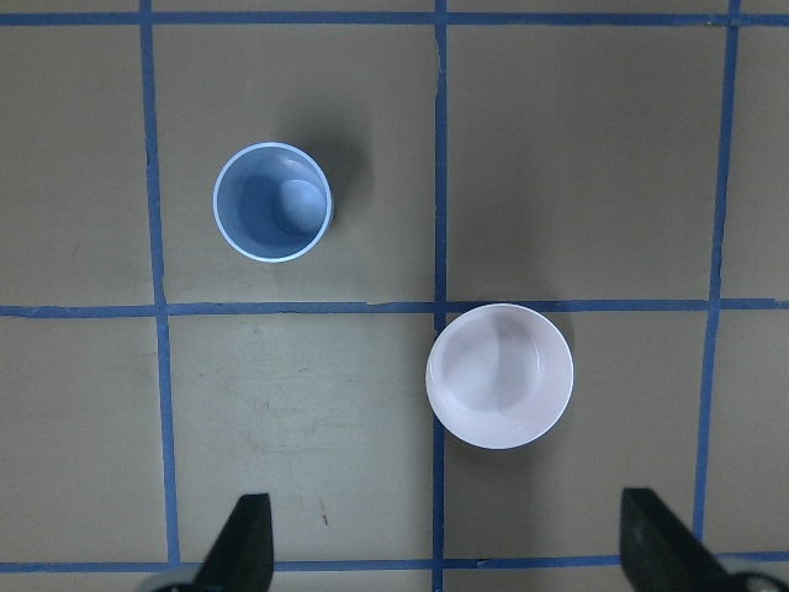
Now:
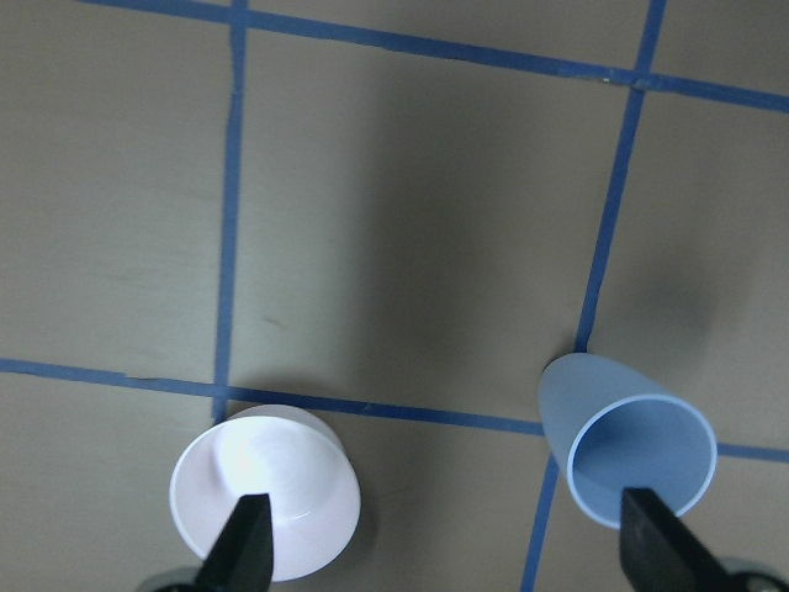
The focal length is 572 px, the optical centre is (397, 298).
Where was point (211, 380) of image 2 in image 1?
[432, 299]
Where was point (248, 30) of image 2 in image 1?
[448, 26]
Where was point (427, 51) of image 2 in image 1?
[575, 21]
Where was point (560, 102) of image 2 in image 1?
[677, 45]
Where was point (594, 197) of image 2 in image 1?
[713, 112]
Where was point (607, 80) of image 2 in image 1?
[709, 23]
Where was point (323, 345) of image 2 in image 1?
[518, 258]
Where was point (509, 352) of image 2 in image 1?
[664, 243]
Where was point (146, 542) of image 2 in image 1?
[387, 446]
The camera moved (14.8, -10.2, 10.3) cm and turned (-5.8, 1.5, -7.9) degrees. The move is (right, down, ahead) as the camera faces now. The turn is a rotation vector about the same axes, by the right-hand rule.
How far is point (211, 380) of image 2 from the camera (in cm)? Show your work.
In image 1: (432, 299)
Lens distortion: small
Corrected for the turn = (432, 299) rotated by (5.8, -1.5, 7.9) degrees = (421, 245)
Parallax in x = 421 − 211 = 210 px
Pixels from centre = 421 − 397 = 24 px
Depth = (focal length × move right − pixels from centre × move ahead) ÷ parallax = (572 × 14.8 − 24 × 10.3) ÷ 210 = (8465.6 − 247.2) ÷ 210 = 8218.4 ÷ 210 = 39.1 cm
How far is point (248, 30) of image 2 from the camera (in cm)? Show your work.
In image 1: (448, 26)
Lens distortion: small
Corrected for the turn = (448, 26) rotated by (5.8, -1.5, 7.9) degrees = (478, -38)
Parallax in x = 478 − 248 = 230 px
Pixels from centre = 478 − 397 = 81 px
Depth = (focal length × move right − pixels from centre × move ahead) ÷ parallax = (572 × 14.8 − 81 × 10.3) ÷ 230 = (8465.6 − 834.3) ÷ 230 = 7631.3 ÷ 230 = 33.2 cm
